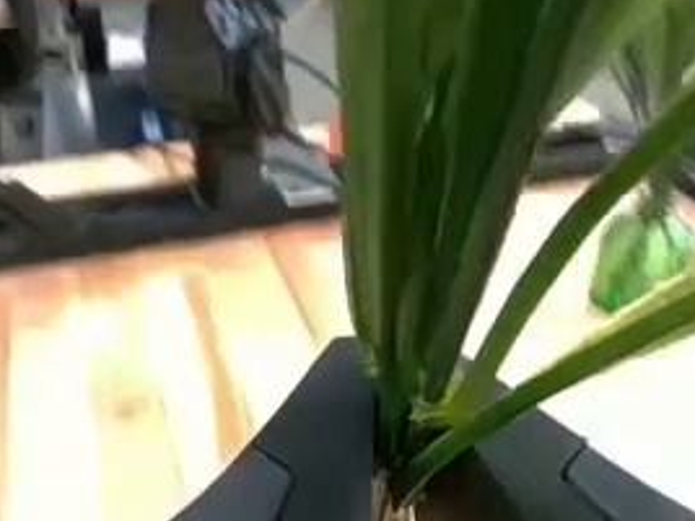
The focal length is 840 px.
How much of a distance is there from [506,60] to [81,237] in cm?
58.8

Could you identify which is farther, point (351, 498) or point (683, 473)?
point (683, 473)

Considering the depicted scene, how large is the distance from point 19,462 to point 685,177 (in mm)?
559

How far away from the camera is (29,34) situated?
0.809 ft

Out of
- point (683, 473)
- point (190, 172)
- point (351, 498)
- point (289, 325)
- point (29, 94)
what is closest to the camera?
point (351, 498)

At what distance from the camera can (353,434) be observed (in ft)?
0.256

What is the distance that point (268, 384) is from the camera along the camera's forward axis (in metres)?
0.500

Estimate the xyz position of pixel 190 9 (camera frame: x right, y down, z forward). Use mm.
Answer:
(-105, -167, 553)

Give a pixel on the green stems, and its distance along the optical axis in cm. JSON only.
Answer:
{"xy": [447, 169], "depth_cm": 7.7}

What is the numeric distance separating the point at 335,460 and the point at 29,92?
8.47 inches

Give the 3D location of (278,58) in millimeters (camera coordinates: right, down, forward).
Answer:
(-51, -147, 609)

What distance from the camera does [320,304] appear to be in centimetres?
57.3

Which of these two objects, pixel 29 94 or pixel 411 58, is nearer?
pixel 411 58

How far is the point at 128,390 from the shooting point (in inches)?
19.47

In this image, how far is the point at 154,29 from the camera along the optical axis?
56.7cm

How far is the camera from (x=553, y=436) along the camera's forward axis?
0.078 m

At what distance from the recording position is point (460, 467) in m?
0.079
